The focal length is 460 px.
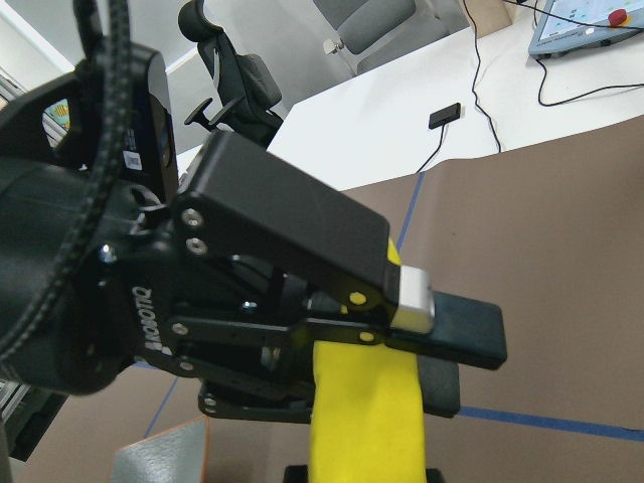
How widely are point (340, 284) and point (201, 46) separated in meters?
2.88

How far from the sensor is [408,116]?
1.16 m

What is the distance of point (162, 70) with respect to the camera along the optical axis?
0.638 ft

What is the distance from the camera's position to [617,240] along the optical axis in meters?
0.50

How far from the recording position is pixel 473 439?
0.46m

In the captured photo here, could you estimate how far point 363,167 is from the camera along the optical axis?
113.6cm

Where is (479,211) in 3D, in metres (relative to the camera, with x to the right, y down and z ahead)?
(0.221, -0.039, 0.652)

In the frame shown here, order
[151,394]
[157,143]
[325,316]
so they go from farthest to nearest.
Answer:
[151,394]
[157,143]
[325,316]

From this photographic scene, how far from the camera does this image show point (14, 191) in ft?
0.44

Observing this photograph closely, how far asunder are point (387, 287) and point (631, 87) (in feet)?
2.82

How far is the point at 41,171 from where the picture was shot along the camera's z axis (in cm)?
14.2

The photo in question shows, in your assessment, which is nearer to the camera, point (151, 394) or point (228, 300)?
point (228, 300)

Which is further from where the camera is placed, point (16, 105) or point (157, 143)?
point (157, 143)

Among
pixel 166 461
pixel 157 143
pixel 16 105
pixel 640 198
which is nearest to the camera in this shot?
pixel 16 105

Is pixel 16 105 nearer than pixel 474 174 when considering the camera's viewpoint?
Yes

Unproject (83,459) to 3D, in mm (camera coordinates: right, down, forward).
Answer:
(-450, 413, 870)

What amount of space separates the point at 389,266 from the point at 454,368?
0.05 metres

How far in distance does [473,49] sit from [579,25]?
29.3 cm

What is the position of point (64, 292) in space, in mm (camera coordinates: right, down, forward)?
(-71, 14, 127)

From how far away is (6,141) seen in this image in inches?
5.92

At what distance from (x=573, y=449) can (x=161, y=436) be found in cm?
53.8

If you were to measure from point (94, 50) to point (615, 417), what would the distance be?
464 mm

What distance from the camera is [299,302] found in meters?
0.14
